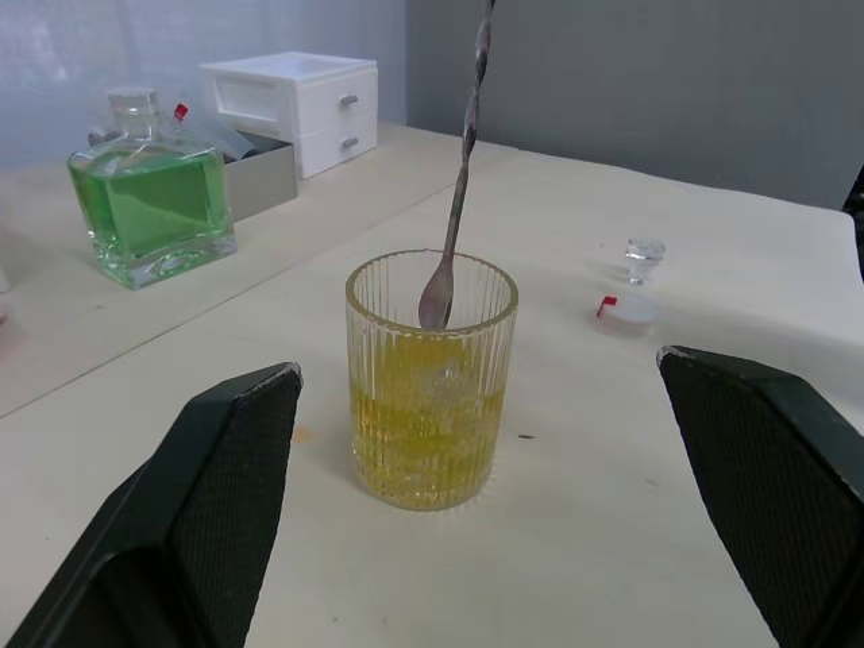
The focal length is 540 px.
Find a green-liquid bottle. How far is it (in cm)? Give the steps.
Location: (149, 185)
Endpoints: (122, 89), (179, 272)
Size in pixels = sqrt((179 - 122)**2 + (272 - 89)**2) = 192 px
Physical size ~ 13.1 cm
Depth = focal length * physical size / size in pixels = 540 * 13.1 / 192 = 36.8 cm
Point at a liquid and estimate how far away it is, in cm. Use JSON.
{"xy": [427, 425], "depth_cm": 21.4}
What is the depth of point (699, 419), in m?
0.088
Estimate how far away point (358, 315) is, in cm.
20.4
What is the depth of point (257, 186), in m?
0.499
